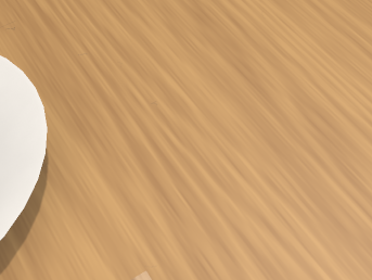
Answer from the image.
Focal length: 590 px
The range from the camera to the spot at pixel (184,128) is 359 millimeters.
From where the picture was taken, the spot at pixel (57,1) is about 446 millimeters away.
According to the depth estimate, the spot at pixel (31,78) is 400 millimeters from the camera.
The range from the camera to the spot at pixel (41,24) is 432 millimeters.
